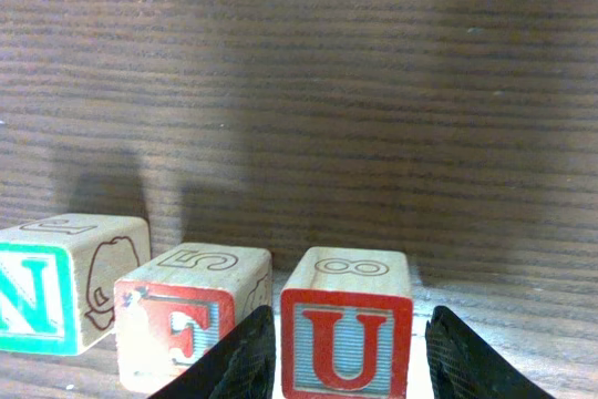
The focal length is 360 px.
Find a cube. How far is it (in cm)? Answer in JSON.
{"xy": [186, 297], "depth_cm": 8.4}
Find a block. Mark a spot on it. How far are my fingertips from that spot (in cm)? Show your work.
Where the fingertips would meet: pixel (344, 327), depth ≈ 9.5 cm
Block: pixel (347, 298), depth ≈ 8.0 cm
Ahead = object depth − fingertip depth = 8.0 − 9.5 = -1.5 cm
Right of the fingertips ≈ 0.1 cm
Down from the fingertips ≈ -1.2 cm
Straight-line distance = √(ahead² + right² + down²) = √((-1.5)² + 0.1² + (-1.2)²) = 1.9 cm
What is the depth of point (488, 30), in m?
0.094
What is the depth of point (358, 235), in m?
0.108
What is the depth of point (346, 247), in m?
0.109
